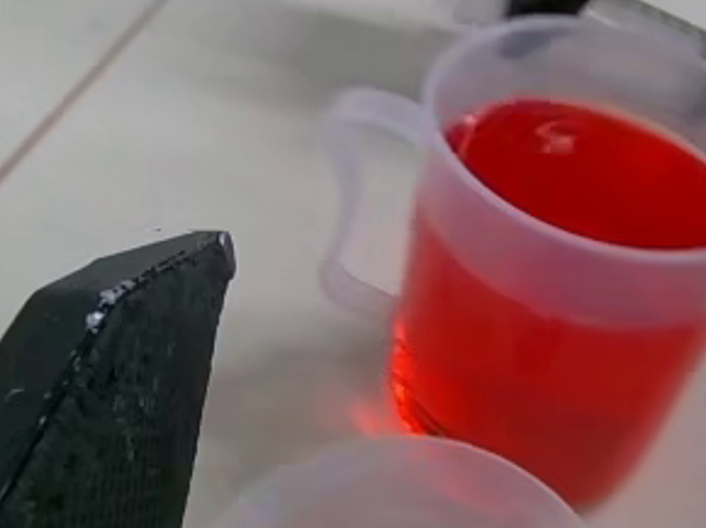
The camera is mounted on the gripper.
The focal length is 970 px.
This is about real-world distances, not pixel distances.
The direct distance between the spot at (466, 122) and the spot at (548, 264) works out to 6 centimetres.
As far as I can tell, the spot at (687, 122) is 23 centimetres from the camera.
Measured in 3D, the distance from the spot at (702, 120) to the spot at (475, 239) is 8 centimetres.
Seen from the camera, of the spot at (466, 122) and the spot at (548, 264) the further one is the spot at (466, 122).
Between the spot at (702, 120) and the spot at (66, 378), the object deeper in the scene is the spot at (702, 120).
